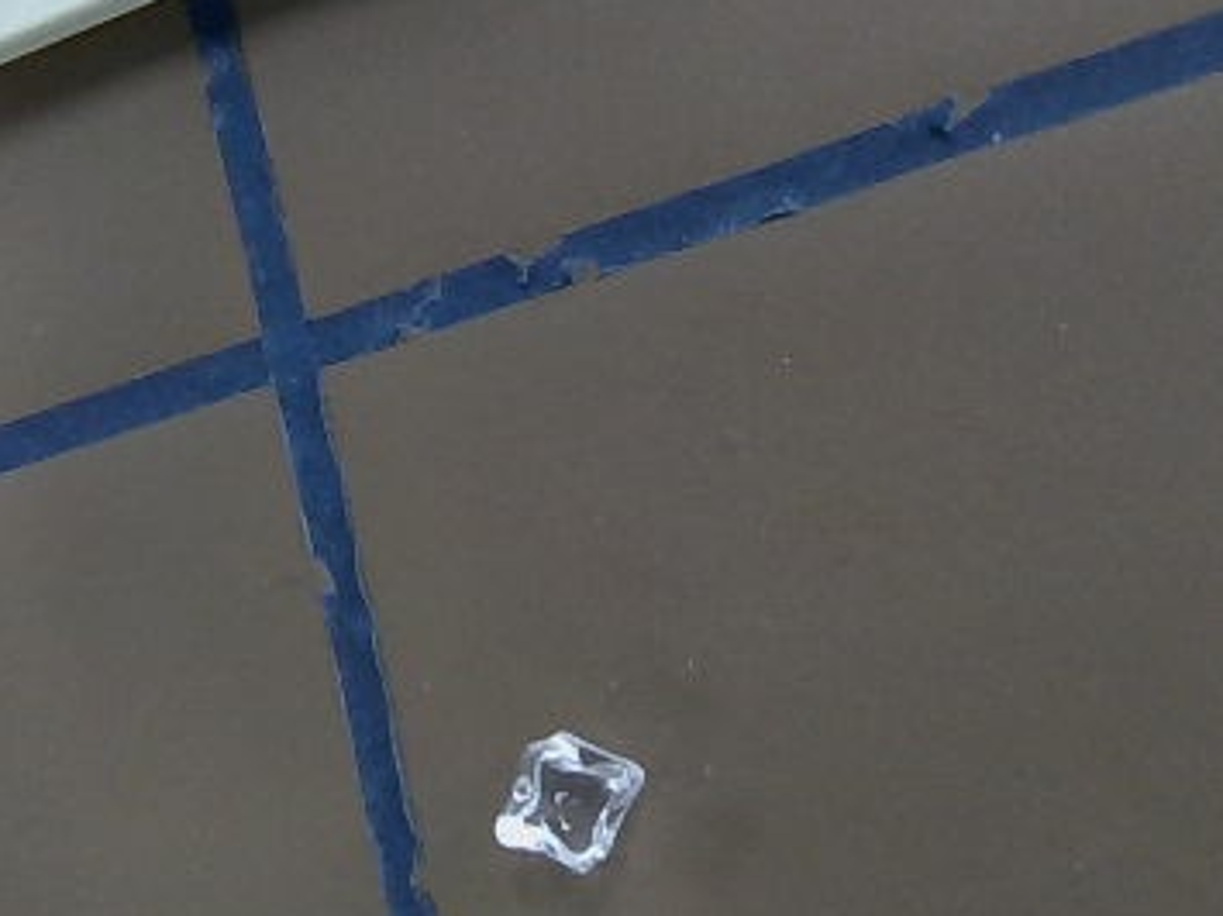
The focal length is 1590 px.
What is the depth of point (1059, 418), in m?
0.268
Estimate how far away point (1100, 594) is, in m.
0.265
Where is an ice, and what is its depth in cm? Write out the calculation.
Position in the image: (573, 793)
Endpoints: (545, 856), (593, 745)
Span in pixels = √((593 − 545)² + (856 − 745)²) = 121 px
Real span ≈ 2.2 cm
Depth = focal length × real span ÷ span in pixels = 1590 × 2.2 ÷ 121 = 28.9 cm
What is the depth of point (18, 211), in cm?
33.2
